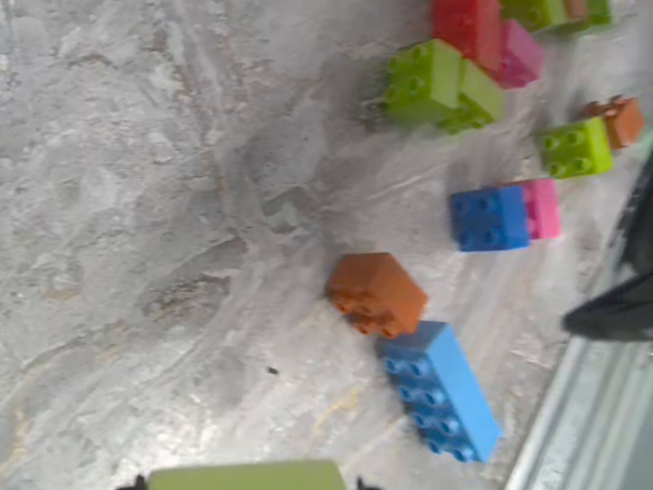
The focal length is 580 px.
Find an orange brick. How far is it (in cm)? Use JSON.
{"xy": [376, 295], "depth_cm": 25.3}
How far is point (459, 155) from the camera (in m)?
0.332
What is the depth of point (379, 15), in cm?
30.8
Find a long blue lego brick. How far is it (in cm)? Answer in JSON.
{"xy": [427, 366], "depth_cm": 26.5}
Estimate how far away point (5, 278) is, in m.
0.201
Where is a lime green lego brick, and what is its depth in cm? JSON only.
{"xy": [577, 143], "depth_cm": 35.0}
